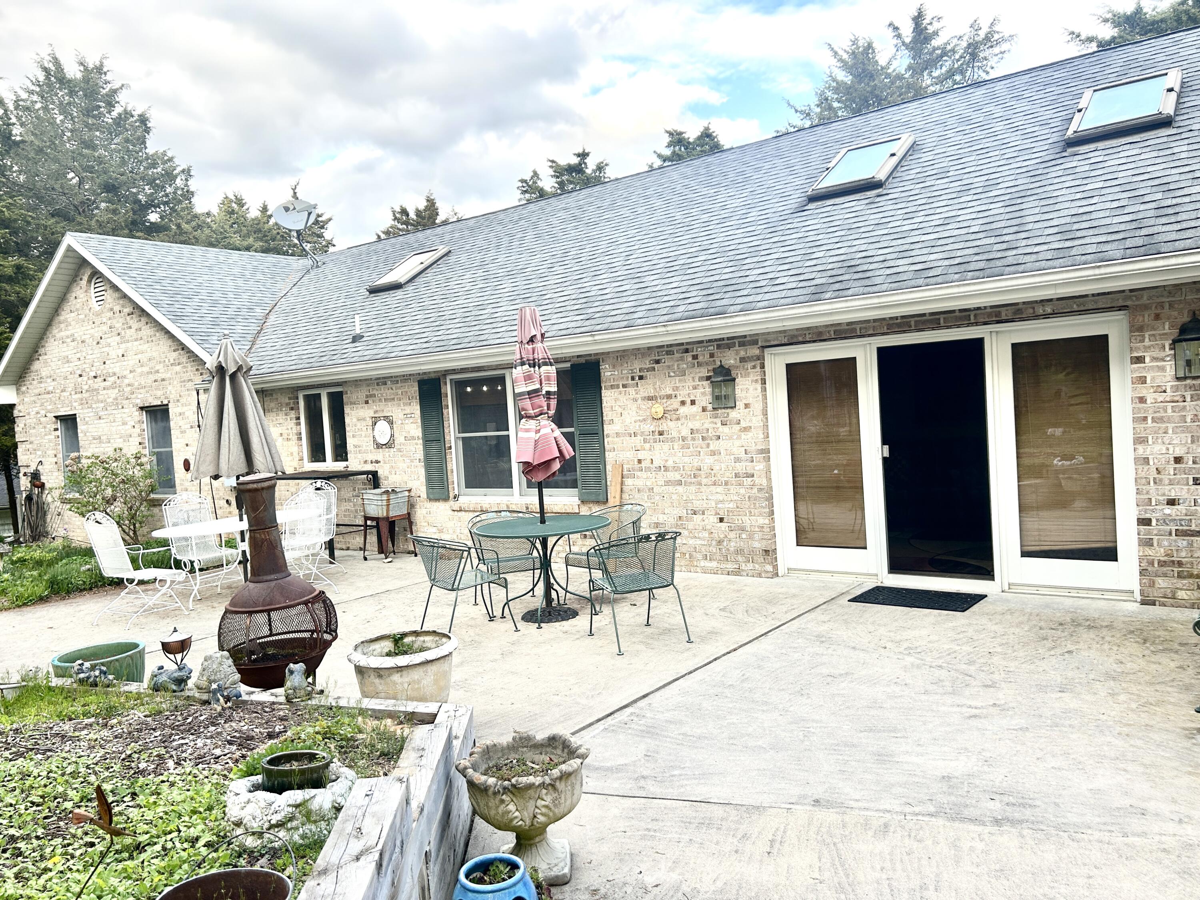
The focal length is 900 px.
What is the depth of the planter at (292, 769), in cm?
281.9
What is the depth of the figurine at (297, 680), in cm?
484.6
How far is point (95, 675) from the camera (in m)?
4.428
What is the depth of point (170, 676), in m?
4.986
